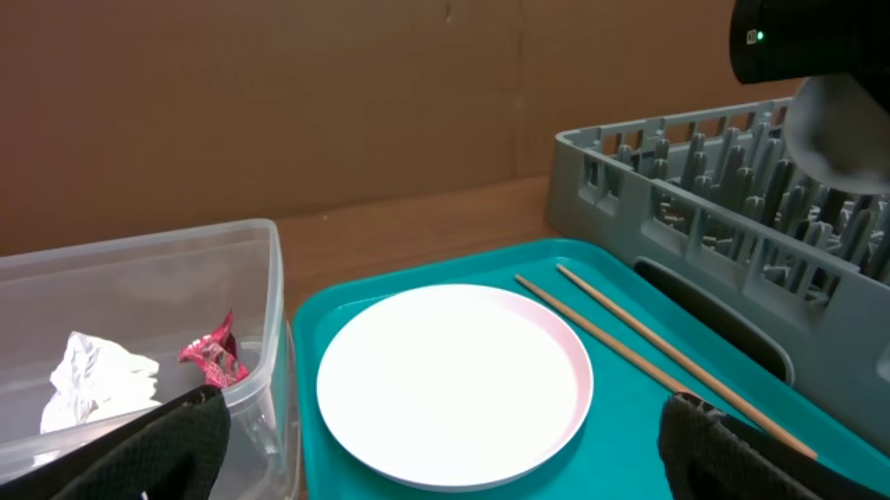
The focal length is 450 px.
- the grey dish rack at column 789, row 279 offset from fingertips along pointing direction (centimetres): 18.6
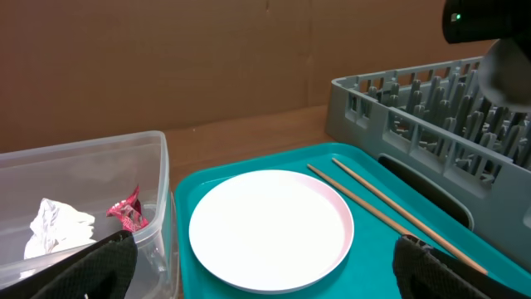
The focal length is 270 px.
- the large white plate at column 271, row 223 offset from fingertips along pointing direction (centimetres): 18.2
